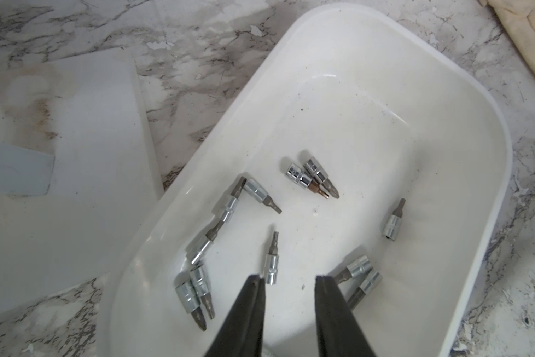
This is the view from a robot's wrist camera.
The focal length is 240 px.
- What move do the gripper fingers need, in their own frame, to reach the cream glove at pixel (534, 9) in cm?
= 26.3 right / 10.2 up / 23.0 forward
